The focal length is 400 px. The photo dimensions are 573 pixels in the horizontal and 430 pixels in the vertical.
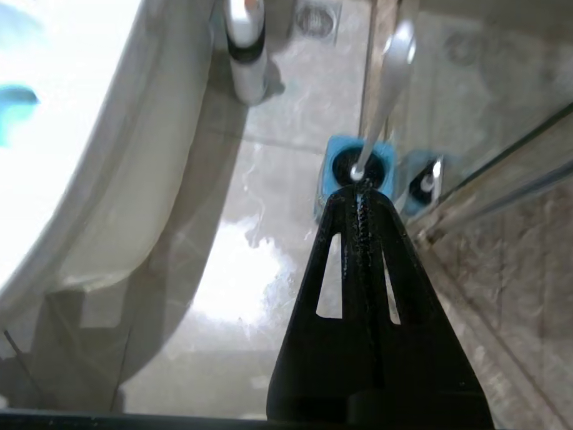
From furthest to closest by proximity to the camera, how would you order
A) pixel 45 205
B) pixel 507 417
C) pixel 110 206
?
1. pixel 507 417
2. pixel 110 206
3. pixel 45 205

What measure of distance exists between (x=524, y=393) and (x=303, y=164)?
54.1cm

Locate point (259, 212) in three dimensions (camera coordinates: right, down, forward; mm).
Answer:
(-48, -6, 724)

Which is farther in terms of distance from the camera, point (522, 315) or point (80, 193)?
point (522, 315)

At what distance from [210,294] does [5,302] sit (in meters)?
0.398

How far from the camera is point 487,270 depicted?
2.226 ft

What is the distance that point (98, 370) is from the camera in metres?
0.660

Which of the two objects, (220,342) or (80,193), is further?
(220,342)

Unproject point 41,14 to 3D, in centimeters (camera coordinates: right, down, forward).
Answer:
(-19.4, -15.9, 33.3)

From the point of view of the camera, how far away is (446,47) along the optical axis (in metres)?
0.778

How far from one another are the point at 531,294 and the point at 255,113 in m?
0.601

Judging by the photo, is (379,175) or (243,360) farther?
(243,360)

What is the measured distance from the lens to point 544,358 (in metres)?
0.640

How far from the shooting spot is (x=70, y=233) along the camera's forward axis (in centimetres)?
36.3

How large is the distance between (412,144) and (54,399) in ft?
2.394

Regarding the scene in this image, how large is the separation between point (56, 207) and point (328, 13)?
712 millimetres

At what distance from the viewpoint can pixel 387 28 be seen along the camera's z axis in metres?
0.747

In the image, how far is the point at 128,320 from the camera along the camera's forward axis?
0.673 m

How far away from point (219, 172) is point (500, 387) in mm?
602

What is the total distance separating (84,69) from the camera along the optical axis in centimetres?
32.6

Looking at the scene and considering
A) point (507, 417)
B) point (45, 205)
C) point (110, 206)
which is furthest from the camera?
point (507, 417)

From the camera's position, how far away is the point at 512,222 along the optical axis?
0.700 meters

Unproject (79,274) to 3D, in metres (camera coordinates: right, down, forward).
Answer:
(-0.286, 0.081, 0.575)
